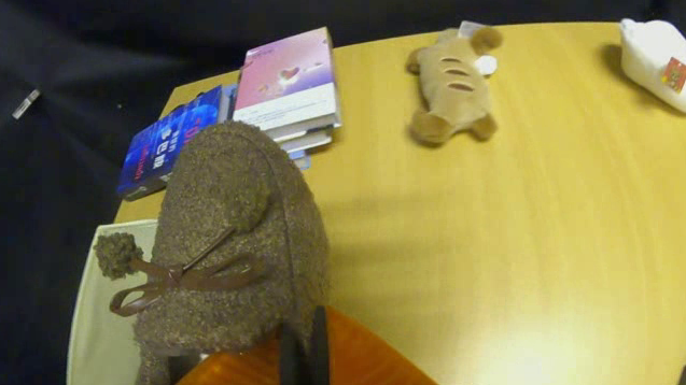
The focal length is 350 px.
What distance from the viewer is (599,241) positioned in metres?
0.333

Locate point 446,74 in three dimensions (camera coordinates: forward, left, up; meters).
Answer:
(0.464, -0.151, 0.190)

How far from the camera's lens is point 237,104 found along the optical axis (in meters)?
0.505

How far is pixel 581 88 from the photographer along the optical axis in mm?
455

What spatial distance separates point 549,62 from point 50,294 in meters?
1.265

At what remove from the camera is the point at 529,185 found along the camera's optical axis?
406 mm

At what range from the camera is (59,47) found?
0.604 m

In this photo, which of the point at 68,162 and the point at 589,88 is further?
the point at 68,162

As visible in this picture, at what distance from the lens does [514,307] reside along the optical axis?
1.097 ft

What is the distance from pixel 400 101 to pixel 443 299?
0.358 meters

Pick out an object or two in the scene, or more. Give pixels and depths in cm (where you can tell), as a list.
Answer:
- white pouch [665,65]
- brown fuzzy shoe [235,245]
- yellow wooden table [559,234]: 35.8 cm
- orange translucent panel [365,375]: 9.1 cm
- blue book [171,143]: 56.1 cm
- brown plush toy [452,85]: 45.2 cm

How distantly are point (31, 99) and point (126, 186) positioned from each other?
1.703ft

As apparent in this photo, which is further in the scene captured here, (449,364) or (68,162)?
(68,162)

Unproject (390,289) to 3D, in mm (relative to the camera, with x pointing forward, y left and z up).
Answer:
(391, -56, -129)

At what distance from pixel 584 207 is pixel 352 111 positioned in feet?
1.288

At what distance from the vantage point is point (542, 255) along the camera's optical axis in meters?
0.354

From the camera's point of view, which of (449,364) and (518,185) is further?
(518,185)

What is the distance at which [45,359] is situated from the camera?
1.875ft
